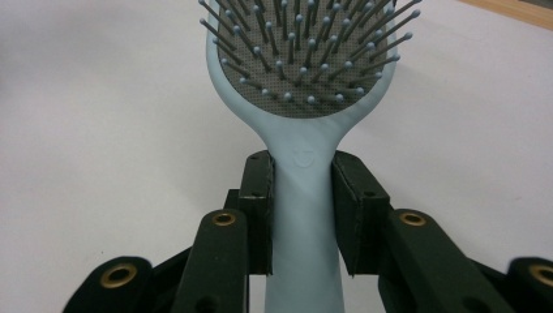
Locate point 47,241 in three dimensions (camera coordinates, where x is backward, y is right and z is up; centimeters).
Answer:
(-17.4, -14.2, -5.3)

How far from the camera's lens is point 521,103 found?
231mm

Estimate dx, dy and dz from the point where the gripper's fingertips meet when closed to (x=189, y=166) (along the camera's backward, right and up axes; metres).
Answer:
(-0.091, -0.071, -0.001)

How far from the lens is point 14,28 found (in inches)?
12.38

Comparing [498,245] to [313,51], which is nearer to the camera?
[313,51]

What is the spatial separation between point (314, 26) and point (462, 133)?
181 mm

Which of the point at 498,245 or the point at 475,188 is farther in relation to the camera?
the point at 475,188

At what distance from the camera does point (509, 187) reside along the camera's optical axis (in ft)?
0.615

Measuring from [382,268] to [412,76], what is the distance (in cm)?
23.0

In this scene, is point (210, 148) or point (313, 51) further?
point (210, 148)

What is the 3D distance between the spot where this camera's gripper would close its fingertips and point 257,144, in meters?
0.105

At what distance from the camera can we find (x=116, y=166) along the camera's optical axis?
0.205 m

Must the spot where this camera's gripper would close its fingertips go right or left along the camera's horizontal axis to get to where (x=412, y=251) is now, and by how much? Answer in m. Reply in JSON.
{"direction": "right", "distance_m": 0.019}

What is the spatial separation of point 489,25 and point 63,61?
0.439 metres

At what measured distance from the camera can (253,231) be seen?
73mm

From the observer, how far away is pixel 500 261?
0.160 m

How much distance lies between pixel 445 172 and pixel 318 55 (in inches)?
6.04

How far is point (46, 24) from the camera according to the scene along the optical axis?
31.8cm

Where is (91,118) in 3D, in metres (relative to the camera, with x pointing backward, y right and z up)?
(-0.233, -0.152, 0.032)

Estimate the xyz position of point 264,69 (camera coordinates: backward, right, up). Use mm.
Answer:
(-92, -4, 28)

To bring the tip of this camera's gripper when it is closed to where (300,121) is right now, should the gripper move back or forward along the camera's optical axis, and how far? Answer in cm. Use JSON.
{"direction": "back", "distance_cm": 2.1}

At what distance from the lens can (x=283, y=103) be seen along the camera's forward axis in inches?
3.62

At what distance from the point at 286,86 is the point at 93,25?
330 millimetres

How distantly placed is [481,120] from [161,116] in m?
0.257

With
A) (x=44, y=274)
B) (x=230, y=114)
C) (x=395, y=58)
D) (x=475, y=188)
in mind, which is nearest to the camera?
(x=395, y=58)

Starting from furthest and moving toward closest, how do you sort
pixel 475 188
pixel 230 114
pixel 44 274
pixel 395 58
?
1. pixel 230 114
2. pixel 475 188
3. pixel 44 274
4. pixel 395 58

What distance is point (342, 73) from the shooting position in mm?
91
